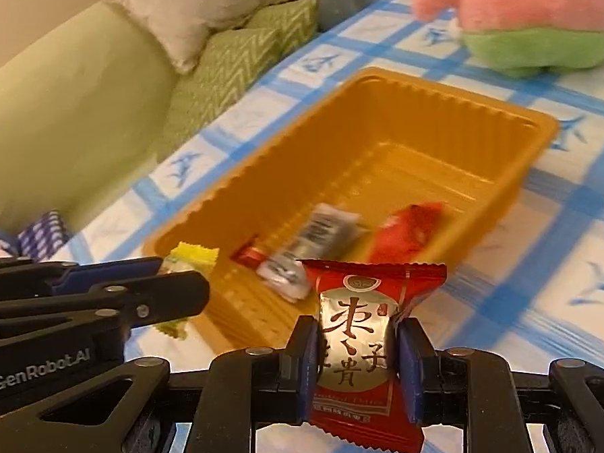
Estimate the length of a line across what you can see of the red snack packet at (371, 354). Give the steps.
True size ≈ 5.5 cm
Endpoints: (368, 447), (375, 264)
Apparent size = √((375 − 368)² + (447 − 264)²) = 183 px
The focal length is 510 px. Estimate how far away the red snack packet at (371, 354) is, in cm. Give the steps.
Distance from the camera = focal length × true size ÷ apparent size = 510 × 5.5 ÷ 183 = 15.3 cm
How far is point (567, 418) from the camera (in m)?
0.076
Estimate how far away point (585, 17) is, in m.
0.396
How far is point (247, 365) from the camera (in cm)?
9.0
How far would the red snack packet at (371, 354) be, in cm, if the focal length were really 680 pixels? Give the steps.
Distance from the camera = focal length × true size ÷ apparent size = 680 × 5.5 ÷ 183 = 20.4 cm
